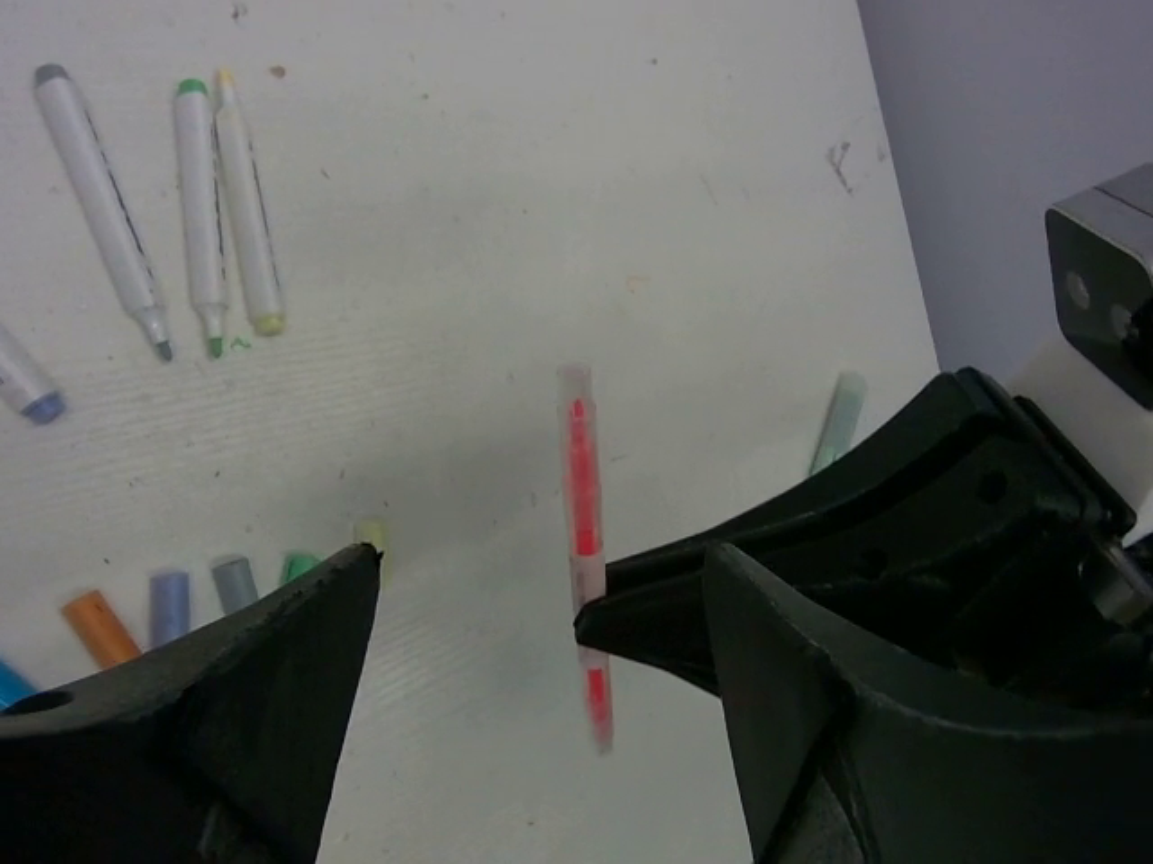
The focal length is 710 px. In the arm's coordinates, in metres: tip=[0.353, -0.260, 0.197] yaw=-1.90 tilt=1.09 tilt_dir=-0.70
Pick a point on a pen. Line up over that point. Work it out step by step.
Pen: pixel (58, 94)
Going straight down, the gripper lands at: (311, 542)
Error right in the picture: about -0.101 m
Error up in the picture: about 0.162 m
Picture right, in the arm's axes = (cos(yaw), sin(yaw)) = (cos(-1.90), sin(-1.90)) = (-0.323, -0.946)
Picture up, in the arm's axes = (-sin(yaw), cos(yaw)) = (0.946, -0.323)
Move = error right * picture right + error up * picture up = -0.101 * (-0.323, -0.946) + 0.162 * (0.946, -0.323) = (0.186, 0.043) m
Target = tip + move = (0.353, -0.260) + (0.186, 0.043) = (0.539, -0.217) m
Distance to move = sqrt(0.186^2 + 0.043^2) = 0.191 m
Already lined up (within 0.02 m)? 0.191 >= 0.02, so no
